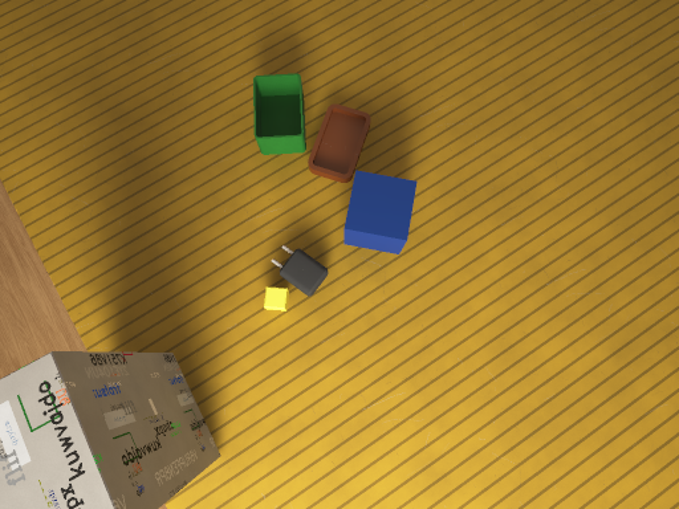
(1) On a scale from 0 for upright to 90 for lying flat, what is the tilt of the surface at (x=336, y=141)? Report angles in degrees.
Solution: 90 degrees
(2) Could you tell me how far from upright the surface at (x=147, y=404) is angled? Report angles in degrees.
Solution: 0 degrees
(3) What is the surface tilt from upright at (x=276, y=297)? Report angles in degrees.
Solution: 90 degrees
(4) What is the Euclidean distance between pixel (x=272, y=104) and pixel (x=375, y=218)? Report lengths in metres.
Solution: 0.21 meters
